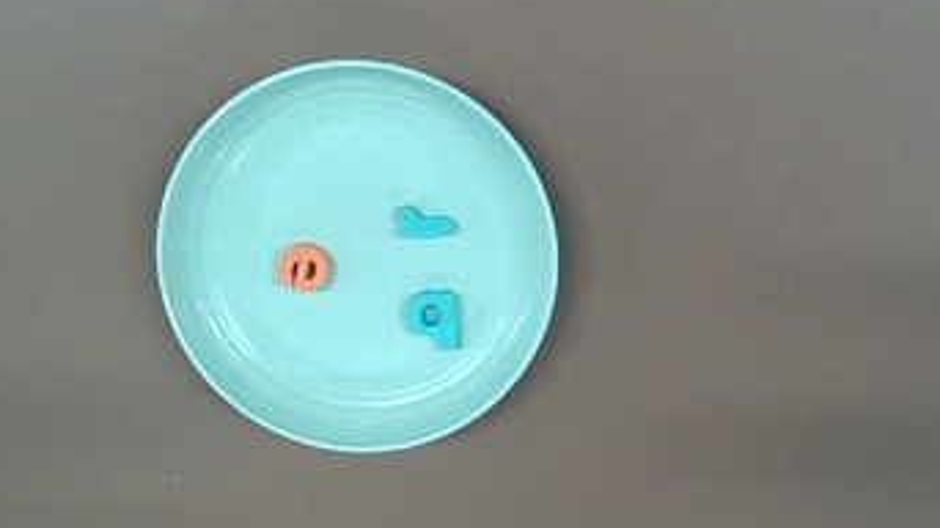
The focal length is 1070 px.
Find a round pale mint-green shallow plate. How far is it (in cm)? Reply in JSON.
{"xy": [353, 160], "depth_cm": 53.5}
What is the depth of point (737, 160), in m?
0.537
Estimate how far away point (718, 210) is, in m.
0.543
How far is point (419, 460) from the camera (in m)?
0.578
